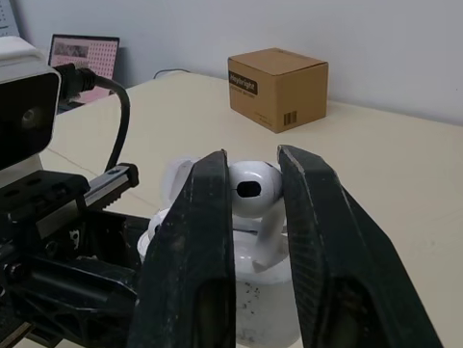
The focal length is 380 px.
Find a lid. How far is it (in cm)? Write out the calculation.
Location: (277, 62)
Opposite edges: (235, 61), (321, 61)
Span in pixels = 321 - 235 = 86 px
Physical span: about 13.9 cm
Distance = focal length * physical span / span in pixels = 380 * 13.9 / 86 = 61.4 cm
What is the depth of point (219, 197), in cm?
7.2
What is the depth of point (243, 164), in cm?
9.4
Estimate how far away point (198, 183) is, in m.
0.076
